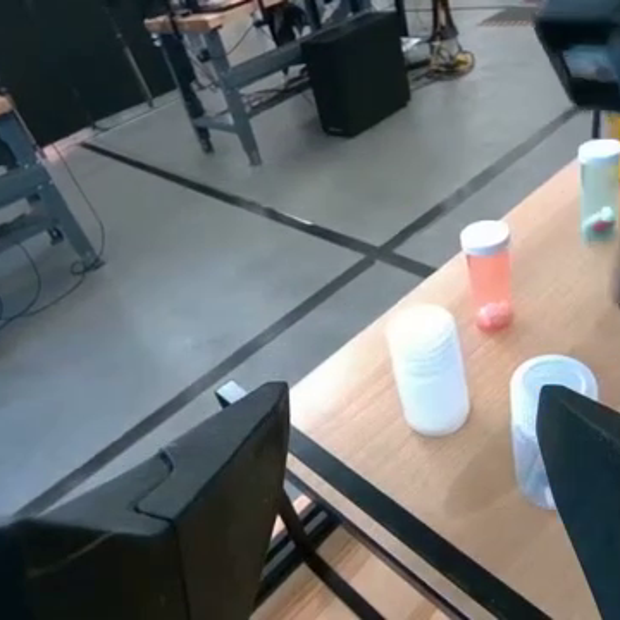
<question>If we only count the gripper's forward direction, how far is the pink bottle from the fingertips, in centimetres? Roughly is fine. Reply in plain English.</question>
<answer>The pink bottle lies ahead of the gripper tips, along the gripper axis, by 20 centimeters.</answer>
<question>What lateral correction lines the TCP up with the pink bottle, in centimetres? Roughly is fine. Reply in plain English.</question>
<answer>The left-right offset of the pink bottle with respect to the end effector is 5 centimeters to the right.</answer>
